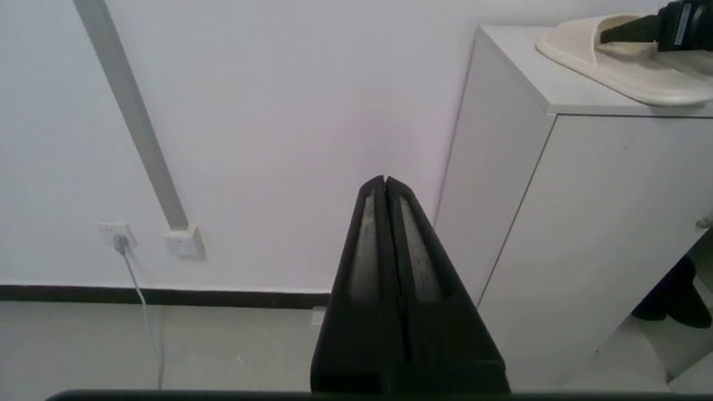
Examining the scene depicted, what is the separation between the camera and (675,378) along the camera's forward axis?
665mm

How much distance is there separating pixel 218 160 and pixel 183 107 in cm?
10.5

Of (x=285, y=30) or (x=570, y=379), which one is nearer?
(x=285, y=30)

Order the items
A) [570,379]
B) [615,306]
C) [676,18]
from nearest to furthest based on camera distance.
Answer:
[676,18] → [615,306] → [570,379]

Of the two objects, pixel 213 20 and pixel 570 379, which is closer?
pixel 213 20

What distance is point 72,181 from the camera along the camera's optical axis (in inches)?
26.31

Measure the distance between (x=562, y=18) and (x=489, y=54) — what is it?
0.135 meters

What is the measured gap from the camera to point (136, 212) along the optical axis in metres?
0.719

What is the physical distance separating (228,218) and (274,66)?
13.05 inches

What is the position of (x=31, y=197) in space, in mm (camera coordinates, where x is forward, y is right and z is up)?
(701, -624, 15)

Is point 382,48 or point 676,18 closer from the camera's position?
point 676,18

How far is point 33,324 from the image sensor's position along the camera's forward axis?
2.885 ft

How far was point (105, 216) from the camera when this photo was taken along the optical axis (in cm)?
72.8

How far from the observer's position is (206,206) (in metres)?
0.700

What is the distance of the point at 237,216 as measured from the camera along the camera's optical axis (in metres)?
0.717

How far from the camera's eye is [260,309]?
91.8cm

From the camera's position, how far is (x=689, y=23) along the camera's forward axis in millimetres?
298

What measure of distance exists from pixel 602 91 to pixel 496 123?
119 millimetres

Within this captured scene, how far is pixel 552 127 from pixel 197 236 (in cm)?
67.5

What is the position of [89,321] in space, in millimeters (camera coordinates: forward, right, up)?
(888, -649, -285)

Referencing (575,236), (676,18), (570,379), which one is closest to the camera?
(676,18)

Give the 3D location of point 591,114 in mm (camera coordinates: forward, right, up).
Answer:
(285, 186, 72)

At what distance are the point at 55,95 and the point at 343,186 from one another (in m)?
0.472
